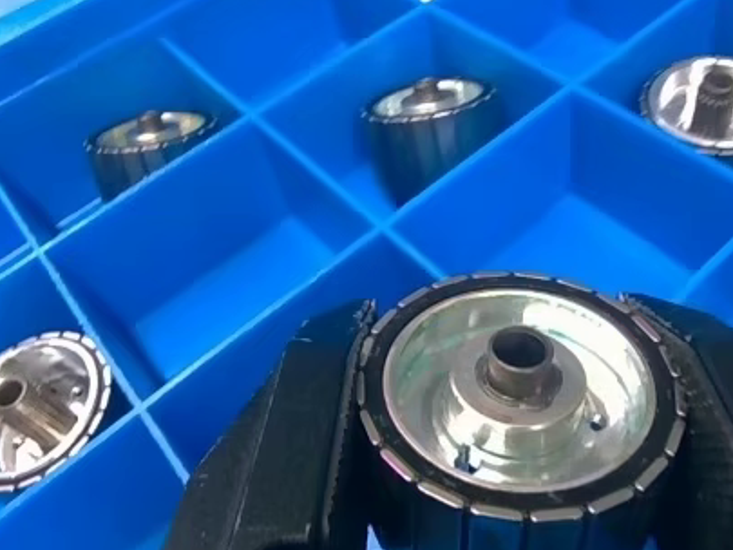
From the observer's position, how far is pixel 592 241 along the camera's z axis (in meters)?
0.17

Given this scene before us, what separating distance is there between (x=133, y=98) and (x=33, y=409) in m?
0.09

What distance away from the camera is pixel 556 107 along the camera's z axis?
16.0cm

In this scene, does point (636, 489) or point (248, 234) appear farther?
point (248, 234)

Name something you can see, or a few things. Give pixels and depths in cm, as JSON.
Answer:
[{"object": "roller", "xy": [520, 406], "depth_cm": 7.2}]

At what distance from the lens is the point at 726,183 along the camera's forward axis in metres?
0.14

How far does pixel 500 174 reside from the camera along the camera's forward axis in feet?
0.53

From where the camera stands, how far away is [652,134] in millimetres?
150

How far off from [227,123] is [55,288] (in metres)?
0.06

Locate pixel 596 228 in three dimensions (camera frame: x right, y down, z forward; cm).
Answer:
(5.7, -1.2, 17.5)

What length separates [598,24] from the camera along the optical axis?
20.6 centimetres

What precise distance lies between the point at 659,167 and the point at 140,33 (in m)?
0.13

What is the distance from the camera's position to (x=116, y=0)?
0.18 meters

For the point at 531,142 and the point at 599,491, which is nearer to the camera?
the point at 599,491

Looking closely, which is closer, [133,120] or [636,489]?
[636,489]

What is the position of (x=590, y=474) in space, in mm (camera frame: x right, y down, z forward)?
(22, 19, 68)

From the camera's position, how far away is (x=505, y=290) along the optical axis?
0.09 metres
